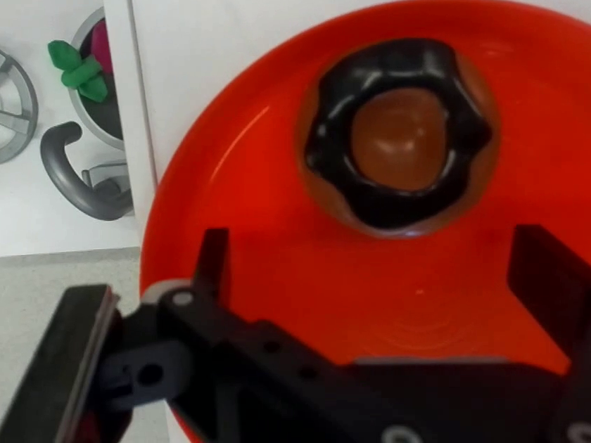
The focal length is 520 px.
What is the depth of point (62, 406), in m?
0.08
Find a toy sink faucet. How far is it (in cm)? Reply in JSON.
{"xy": [72, 178], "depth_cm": 42.9}
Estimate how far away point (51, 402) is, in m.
0.08
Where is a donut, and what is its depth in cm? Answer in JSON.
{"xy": [399, 139], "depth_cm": 14.8}
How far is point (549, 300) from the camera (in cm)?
14.0
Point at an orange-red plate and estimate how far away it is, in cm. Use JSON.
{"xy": [589, 169], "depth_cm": 16.3}
